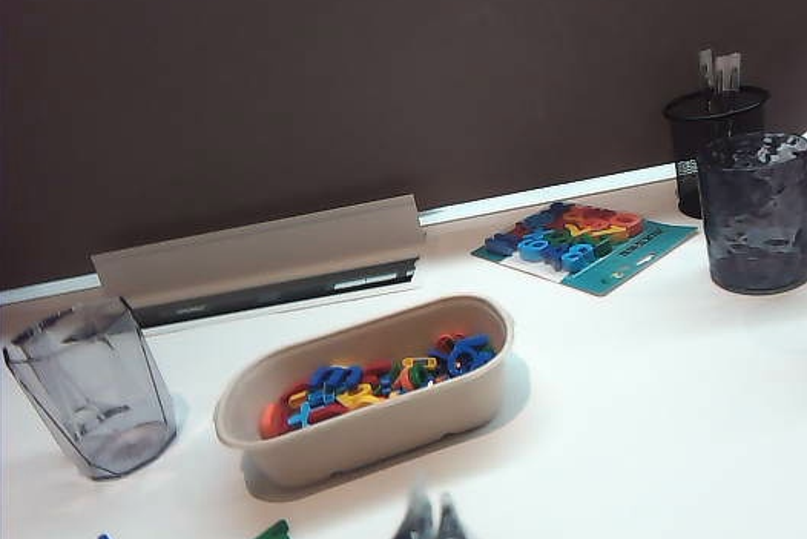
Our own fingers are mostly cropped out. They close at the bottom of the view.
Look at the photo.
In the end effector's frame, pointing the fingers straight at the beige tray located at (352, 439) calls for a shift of 80mm left and 226mm down.
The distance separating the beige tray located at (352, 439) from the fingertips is 327mm.
